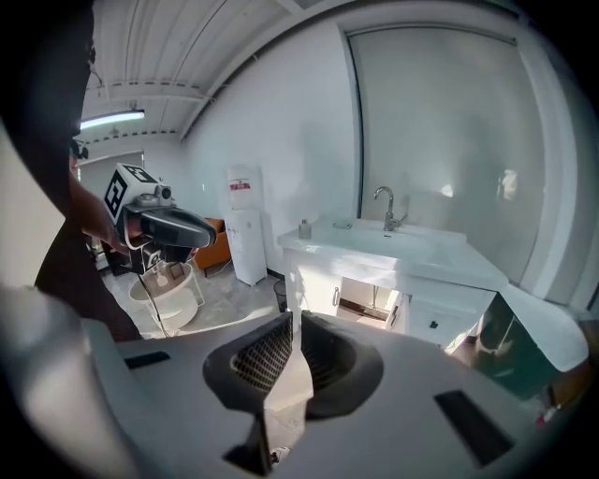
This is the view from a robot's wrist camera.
Of the surface at (307, 127) and the surface at (356, 120), the lower depth value goes to the surface at (356, 120).
Of the surface at (184, 212) and the handle seen at (334, 297), the camera is closer to the surface at (184, 212).
The surface at (205, 151) is more remote from the camera than the surface at (324, 296) by 129.4 cm.
